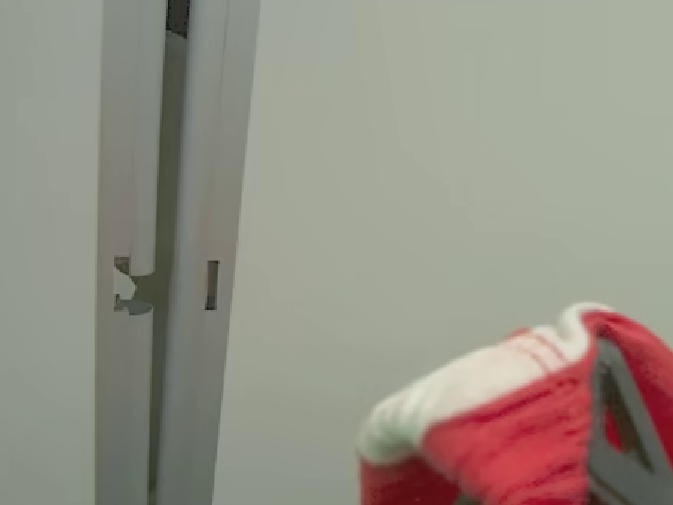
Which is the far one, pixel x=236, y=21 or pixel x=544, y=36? pixel x=544, y=36
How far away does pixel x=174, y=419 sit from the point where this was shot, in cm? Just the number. 54.1
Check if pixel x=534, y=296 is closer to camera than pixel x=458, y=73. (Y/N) N
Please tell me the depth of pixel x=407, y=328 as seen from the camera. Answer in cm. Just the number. 59.5
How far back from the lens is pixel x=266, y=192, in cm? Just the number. 52.2
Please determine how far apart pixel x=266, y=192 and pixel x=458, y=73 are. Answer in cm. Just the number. 16.7
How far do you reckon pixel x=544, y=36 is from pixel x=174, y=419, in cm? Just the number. 39.9
